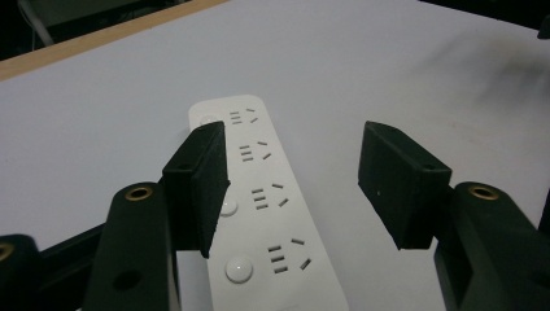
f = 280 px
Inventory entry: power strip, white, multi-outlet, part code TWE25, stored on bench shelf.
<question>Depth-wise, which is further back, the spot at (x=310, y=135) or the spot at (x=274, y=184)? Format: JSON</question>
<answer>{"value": "spot at (x=310, y=135)"}</answer>
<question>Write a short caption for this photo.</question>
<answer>A white power strip lies on a pale tabletop between two dark gripper jaws.</answer>
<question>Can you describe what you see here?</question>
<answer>Your open dark gripper jaws are above a light-coloured table, with a white multi-socket power strip with round buttons lying on it.</answer>
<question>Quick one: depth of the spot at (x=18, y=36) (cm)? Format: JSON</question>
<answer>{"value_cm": 139.3}</answer>
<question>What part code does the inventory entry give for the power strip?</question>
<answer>The part code given is TWE25.</answer>
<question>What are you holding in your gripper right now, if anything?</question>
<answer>Nothing, the jaws are open</answer>
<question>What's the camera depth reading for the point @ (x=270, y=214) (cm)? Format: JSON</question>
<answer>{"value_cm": 18.3}</answer>
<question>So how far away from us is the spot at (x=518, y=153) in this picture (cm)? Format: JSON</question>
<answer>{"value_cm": 25.9}</answer>
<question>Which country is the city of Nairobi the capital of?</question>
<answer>Nairobi is the capital of Kenya.</answer>
